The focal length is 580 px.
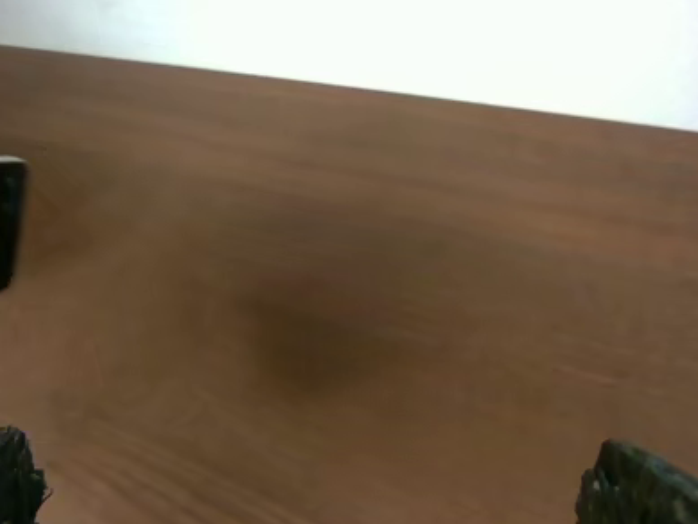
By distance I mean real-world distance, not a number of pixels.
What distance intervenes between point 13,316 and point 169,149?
210 mm

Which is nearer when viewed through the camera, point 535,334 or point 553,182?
point 535,334

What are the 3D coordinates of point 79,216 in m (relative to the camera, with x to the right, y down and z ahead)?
(-0.249, -0.042, 0.523)

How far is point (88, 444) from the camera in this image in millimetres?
383

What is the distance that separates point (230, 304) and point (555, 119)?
31.6 centimetres

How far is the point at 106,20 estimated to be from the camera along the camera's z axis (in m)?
0.64

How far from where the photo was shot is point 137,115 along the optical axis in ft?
2.00

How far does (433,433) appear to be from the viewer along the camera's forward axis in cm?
35.7

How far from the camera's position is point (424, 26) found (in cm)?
49.2

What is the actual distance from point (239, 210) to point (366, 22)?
201mm

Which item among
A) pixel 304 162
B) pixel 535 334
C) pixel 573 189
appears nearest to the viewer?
pixel 535 334

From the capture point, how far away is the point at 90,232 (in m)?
0.51

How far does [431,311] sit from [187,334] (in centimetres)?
17.8

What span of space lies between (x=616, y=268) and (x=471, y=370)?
0.13 m

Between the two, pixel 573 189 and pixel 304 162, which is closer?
pixel 573 189

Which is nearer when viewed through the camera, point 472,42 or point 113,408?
point 113,408

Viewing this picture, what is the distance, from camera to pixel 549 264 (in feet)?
1.38

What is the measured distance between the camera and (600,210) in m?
0.44

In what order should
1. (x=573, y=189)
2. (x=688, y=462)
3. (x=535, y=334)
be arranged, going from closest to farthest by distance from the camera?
(x=688, y=462) → (x=535, y=334) → (x=573, y=189)

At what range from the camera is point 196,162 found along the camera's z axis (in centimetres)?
54.5

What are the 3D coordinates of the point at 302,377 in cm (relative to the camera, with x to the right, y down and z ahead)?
(-3.2, 7.7, 39.2)

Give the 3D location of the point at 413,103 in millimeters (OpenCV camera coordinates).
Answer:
(60, -150, 551)

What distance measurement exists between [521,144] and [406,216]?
4.78 inches
